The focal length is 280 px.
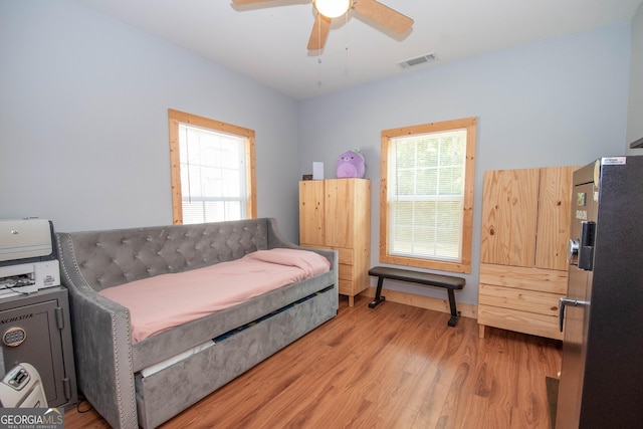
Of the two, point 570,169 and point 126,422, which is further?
point 570,169

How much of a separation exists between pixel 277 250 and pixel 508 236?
2282 mm

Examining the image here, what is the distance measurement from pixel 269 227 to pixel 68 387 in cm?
225

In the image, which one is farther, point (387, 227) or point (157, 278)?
point (387, 227)

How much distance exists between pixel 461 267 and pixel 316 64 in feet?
9.04

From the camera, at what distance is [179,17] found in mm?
2281

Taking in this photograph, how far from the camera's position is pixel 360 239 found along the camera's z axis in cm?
351

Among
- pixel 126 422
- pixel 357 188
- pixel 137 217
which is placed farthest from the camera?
pixel 357 188

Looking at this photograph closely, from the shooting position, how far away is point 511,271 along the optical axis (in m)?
2.52

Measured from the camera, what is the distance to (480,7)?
2170mm

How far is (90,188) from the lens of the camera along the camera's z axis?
2191 millimetres

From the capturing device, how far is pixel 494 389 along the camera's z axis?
1.93 metres

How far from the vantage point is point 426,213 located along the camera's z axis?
3371 millimetres

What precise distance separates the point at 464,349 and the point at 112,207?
3218mm

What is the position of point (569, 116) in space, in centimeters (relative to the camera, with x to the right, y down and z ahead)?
(227, -90, 258)

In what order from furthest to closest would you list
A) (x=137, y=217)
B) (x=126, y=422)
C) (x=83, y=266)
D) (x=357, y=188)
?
(x=357, y=188) → (x=137, y=217) → (x=83, y=266) → (x=126, y=422)

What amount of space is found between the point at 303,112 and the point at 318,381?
11.5 feet

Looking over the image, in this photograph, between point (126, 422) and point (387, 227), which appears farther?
point (387, 227)

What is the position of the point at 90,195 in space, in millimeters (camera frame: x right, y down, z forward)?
(-1792, -148, 2193)

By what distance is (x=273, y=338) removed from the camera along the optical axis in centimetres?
230

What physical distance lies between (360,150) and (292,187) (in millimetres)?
1138

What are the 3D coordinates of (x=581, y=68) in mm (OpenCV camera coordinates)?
(2326, -1304, 2527)

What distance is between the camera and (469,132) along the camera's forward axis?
9.86 ft
